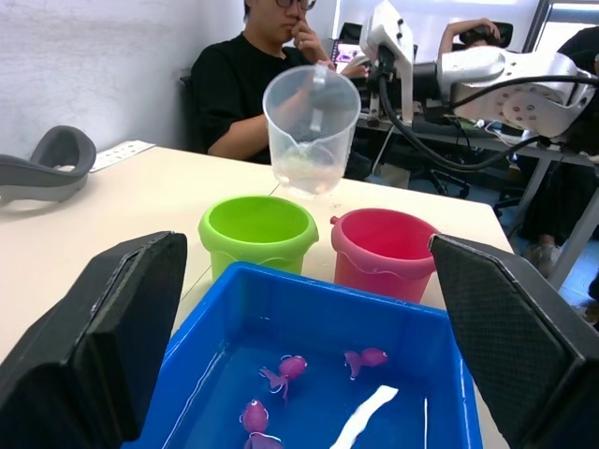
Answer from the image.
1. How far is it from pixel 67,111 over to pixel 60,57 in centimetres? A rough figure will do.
10 cm
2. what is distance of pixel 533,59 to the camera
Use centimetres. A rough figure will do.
33 cm
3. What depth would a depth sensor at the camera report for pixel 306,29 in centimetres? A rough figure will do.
93 cm
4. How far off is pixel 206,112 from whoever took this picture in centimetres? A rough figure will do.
94 cm
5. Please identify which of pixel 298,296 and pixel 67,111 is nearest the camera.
pixel 298,296
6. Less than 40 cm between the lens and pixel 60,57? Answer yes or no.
no
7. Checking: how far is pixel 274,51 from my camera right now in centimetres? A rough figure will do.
102 cm
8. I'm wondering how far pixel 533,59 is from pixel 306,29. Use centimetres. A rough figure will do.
72 cm
